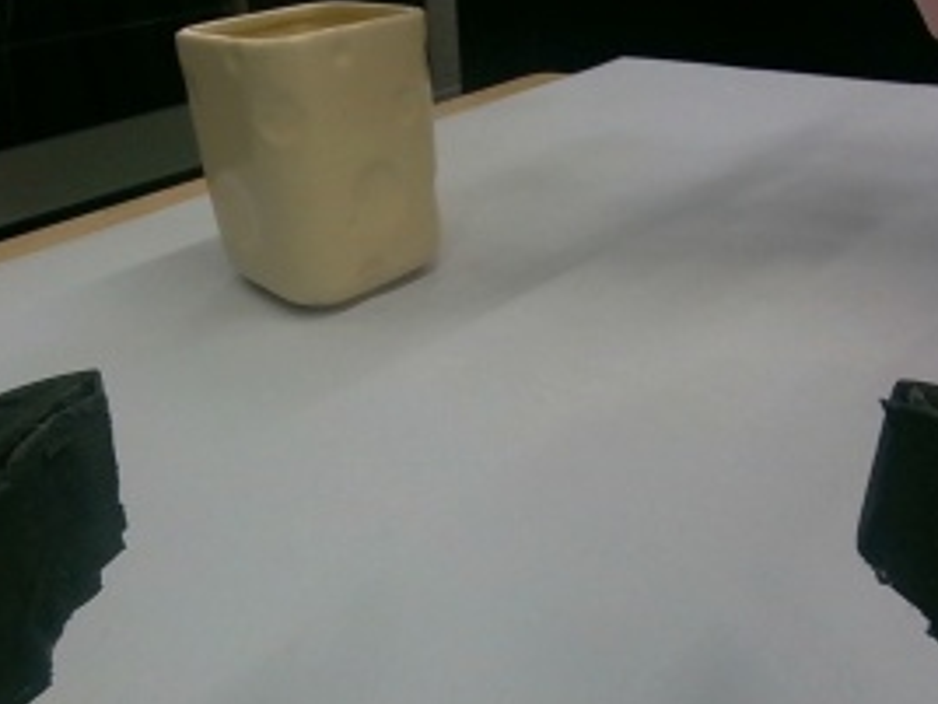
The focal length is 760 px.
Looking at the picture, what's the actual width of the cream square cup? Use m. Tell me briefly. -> Something like 0.098 m.
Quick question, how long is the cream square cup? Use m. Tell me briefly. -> 0.138 m or so.
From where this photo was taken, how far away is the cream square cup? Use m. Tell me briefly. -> Maybe 0.290 m.
